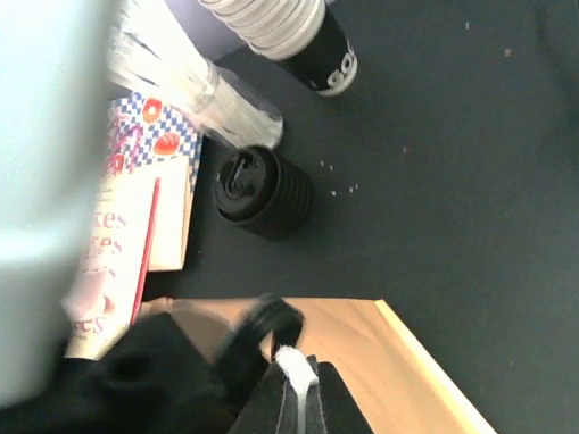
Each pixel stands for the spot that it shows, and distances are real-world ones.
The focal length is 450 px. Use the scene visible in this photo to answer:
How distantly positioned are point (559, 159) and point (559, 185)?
2.3 centimetres

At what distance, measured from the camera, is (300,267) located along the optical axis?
0.473 m

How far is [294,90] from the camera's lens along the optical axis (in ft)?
1.811

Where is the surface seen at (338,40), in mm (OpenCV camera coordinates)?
(51, -184, 468)

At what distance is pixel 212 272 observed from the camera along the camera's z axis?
54.3 cm

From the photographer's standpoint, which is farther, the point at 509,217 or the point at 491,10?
the point at 491,10

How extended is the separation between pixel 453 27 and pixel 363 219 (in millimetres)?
215

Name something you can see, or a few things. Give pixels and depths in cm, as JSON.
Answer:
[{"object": "thin white strip", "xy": [296, 378], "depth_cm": 7.9}, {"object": "stacked cups", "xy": [258, 1], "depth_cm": 39.1}, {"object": "black lid", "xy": [262, 188], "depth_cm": 43.7}]

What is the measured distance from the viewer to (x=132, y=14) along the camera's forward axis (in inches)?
15.30

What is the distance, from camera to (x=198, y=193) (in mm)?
595

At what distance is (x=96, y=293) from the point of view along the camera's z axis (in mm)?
582

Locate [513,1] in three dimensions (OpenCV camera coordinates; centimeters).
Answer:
(21.3, -20.5, 42.1)

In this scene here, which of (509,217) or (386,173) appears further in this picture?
(386,173)

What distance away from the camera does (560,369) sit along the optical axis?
31.8 centimetres

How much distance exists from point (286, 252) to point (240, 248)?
0.066 meters

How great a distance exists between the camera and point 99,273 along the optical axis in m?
0.590

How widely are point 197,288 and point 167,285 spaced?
0.054 m
